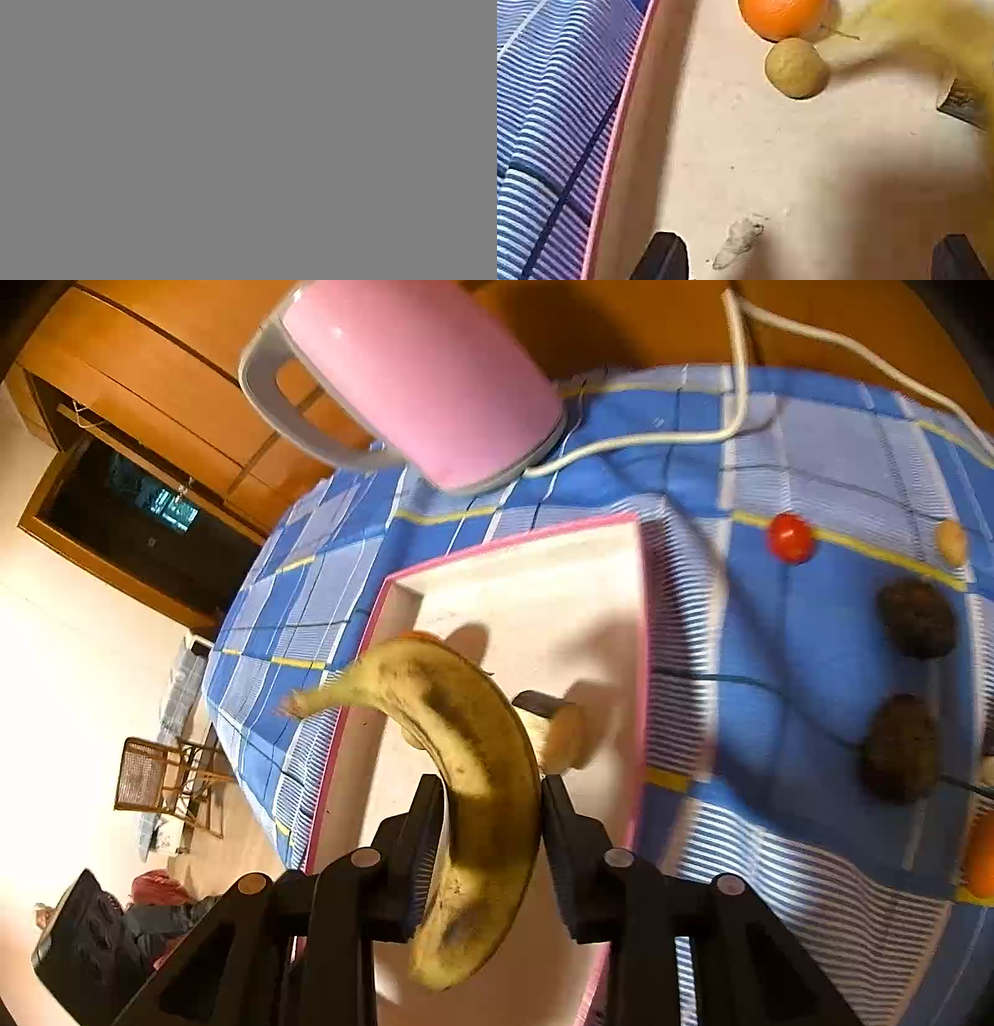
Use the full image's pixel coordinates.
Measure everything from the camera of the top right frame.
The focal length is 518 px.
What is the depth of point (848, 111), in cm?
22.2
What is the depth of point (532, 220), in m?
0.141
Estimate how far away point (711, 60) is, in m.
0.226
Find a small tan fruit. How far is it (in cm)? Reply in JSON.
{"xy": [797, 67], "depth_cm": 21.2}
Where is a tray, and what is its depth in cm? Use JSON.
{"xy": [636, 67], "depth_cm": 18.0}
